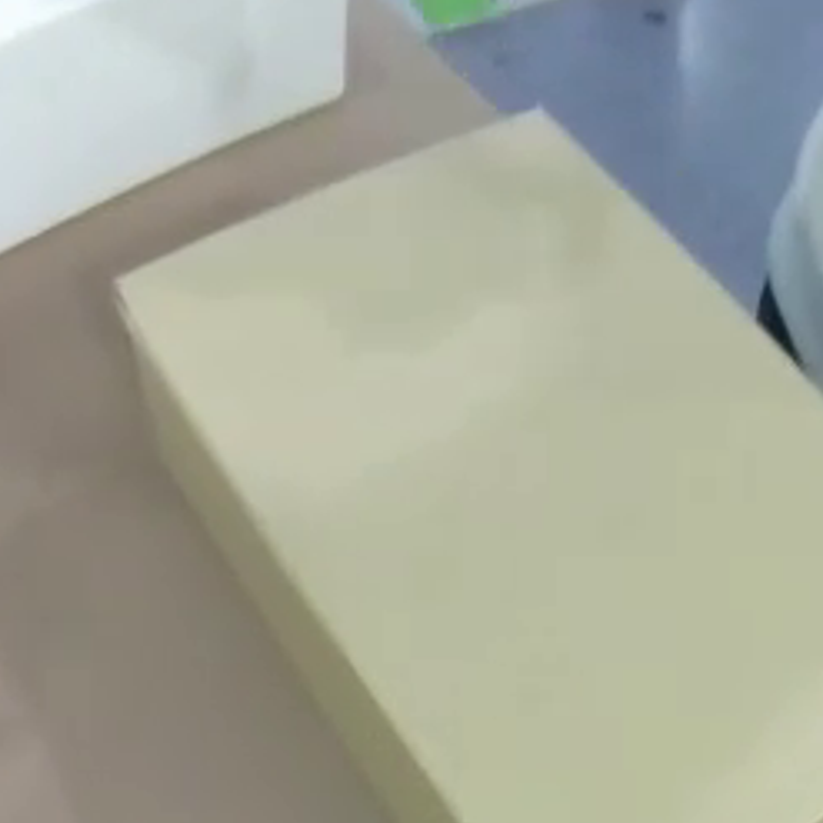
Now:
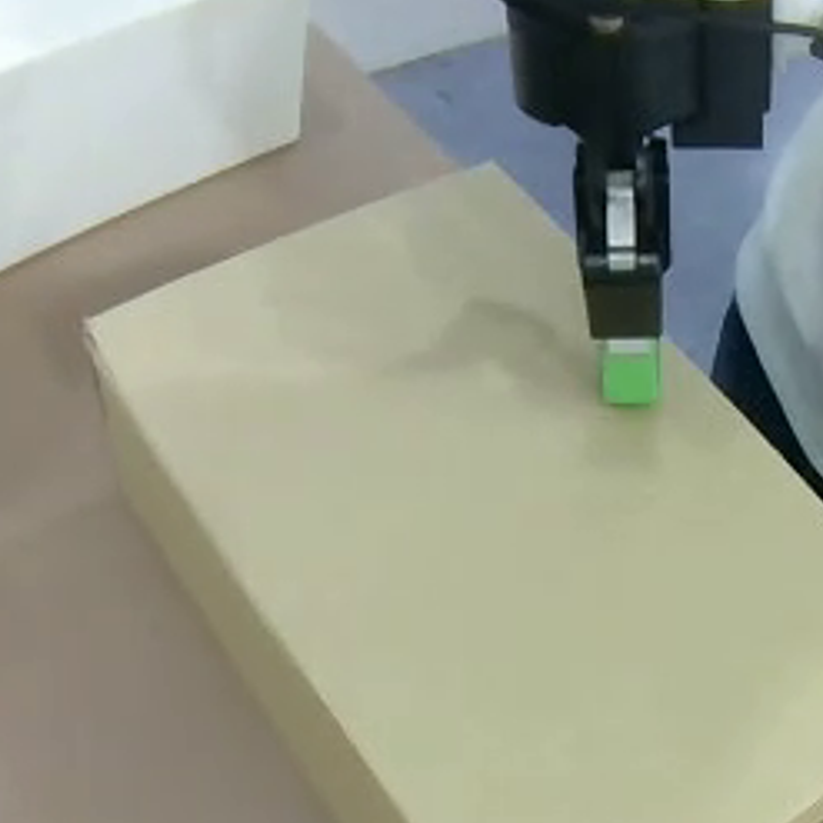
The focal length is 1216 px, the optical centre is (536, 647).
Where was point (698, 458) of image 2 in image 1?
[753, 417]
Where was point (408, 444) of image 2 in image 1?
[449, 404]
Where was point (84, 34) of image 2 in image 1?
out of view
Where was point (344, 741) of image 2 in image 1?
[382, 714]
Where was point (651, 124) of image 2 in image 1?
moved
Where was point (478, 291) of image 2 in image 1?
[522, 245]
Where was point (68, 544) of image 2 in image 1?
[103, 512]
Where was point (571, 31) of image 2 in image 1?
moved
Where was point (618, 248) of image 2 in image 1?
moved
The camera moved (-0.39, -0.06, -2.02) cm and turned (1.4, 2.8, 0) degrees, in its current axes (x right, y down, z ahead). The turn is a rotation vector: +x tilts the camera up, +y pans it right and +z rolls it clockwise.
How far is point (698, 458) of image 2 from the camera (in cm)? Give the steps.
Match in image 1: (753, 417)
Lens distortion: small
Corrected for the turn = (753, 417) rotated by (-1.4, -2.8, 0) degrees = (691, 449)
Disparity in y = 449 - 458 = -9 px, too small to triangulate
Estimated depth ≈ 45.3 cm
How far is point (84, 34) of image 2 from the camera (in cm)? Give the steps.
Match in image 1: out of view, so can't triangulate
Estimated depth ≈ 52.6 cm
